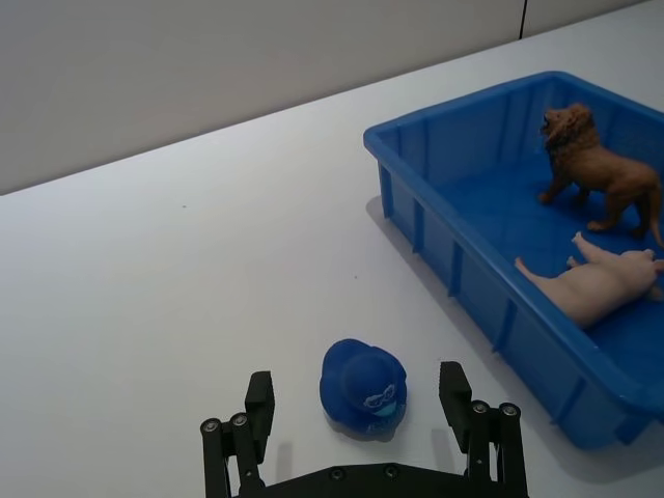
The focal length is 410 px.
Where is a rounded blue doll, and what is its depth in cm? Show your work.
Location: (362, 385)
Endpoints: (356, 434), (370, 345)
Apparent size = sqrt((370 - 356)**2 + (434 - 345)**2) = 90 px
Physical size ~ 4.4 cm
Distance = focal length * physical size / apparent size = 410 * 4.4 / 90 = 20.0 cm
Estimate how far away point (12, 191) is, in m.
0.45
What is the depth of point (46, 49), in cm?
39.3
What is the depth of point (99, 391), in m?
0.26
